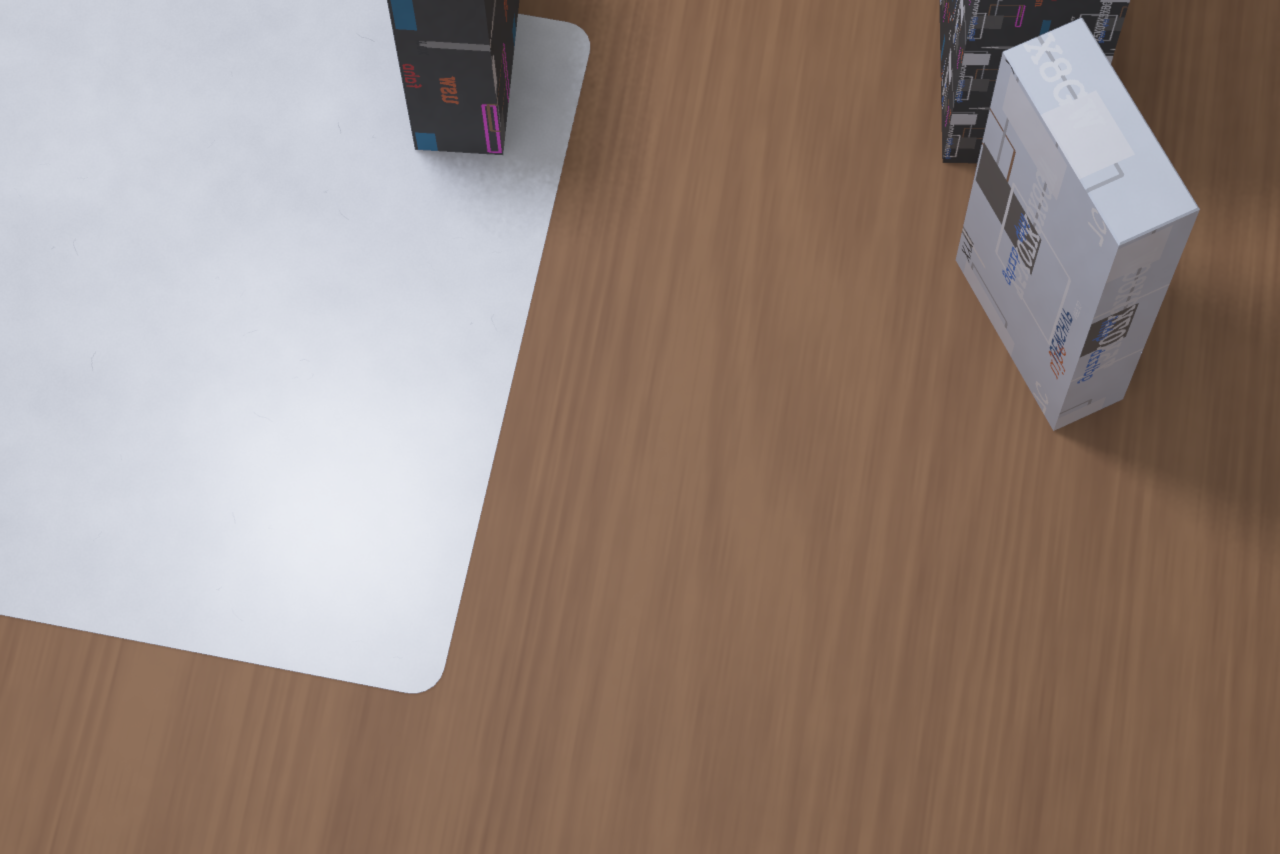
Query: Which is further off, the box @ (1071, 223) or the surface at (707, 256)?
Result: surface at (707, 256)
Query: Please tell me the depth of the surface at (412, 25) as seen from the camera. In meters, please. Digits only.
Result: 1.140
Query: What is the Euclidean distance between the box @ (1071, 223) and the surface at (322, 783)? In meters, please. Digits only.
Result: 0.382
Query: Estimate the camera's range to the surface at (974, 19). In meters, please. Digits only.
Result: 1.122
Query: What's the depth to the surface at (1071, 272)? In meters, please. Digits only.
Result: 1.082
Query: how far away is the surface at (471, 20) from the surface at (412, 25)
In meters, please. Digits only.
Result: 0.026
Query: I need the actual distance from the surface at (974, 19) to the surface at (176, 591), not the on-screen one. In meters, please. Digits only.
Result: 0.411
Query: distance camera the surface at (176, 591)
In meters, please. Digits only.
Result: 1.170
